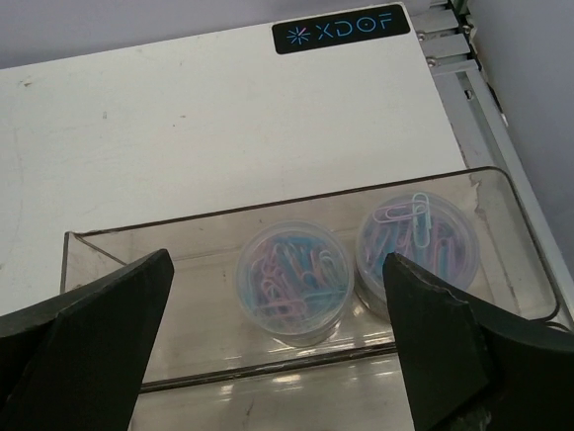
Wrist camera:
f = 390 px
<question>Estimate depth: the spot at pixel x=349, y=104.</question>
<answer>0.290 metres</answer>
<question>Depth to the spot at pixel x=141, y=416, please.</question>
<answer>0.220 metres</answer>
<question>In terms of depth, which comes first from the camera: the spot at pixel x=373, y=285 or the spot at pixel x=503, y=276?</question>
<answer>The spot at pixel x=373, y=285</answer>
<question>How far is the spot at pixel x=503, y=276 to the spot at pixel x=141, y=416?</question>
<answer>0.230 metres</answer>
<question>Guess how far the spot at pixel x=322, y=117 is from the lens.</question>
<answer>0.287 metres</answer>
<question>Determine whether the spot at pixel x=450, y=210 or the spot at pixel x=512, y=387 is closer to the camera.</question>
<answer>The spot at pixel x=512, y=387</answer>
<question>Measure the spot at pixel x=450, y=210 to the spot at pixel x=349, y=104, straight line.</question>
<answer>0.132 metres</answer>
